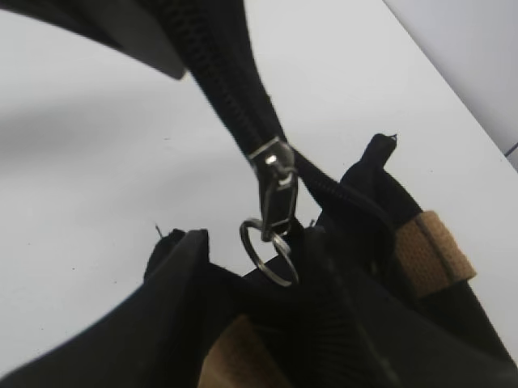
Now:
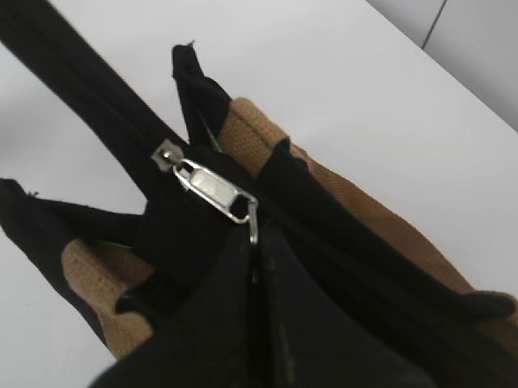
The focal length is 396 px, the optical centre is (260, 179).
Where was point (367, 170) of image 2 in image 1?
hidden
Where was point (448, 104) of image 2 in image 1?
out of view
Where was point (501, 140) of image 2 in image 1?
out of view
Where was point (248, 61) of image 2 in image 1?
[339, 133]
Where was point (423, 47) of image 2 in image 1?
[516, 167]
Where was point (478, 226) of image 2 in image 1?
out of view
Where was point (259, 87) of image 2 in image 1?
[346, 162]
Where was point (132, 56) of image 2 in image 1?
hidden
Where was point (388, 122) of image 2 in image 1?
[477, 238]
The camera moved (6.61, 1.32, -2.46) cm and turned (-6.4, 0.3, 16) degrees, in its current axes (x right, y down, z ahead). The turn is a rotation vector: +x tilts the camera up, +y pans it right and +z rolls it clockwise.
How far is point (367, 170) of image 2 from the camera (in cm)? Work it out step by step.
Same point in image 1: hidden, so can't triangulate
Depth: about 35.0 cm
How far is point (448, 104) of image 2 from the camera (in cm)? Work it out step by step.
Same point in image 1: out of view, so can't triangulate
Depth: about 37.7 cm
